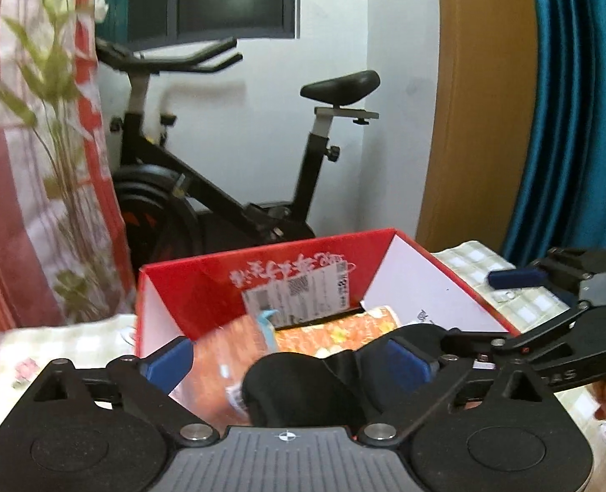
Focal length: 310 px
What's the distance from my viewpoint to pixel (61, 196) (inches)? Its depth is about 21.2 inches.
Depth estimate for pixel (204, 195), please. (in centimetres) 97.9 centimetres or so.
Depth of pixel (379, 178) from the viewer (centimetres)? That's 114.7 centimetres.
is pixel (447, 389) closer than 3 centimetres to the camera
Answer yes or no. no
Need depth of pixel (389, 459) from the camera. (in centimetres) 4.9 centimetres from the camera.
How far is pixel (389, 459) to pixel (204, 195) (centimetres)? The distance is about 101.2 centimetres.
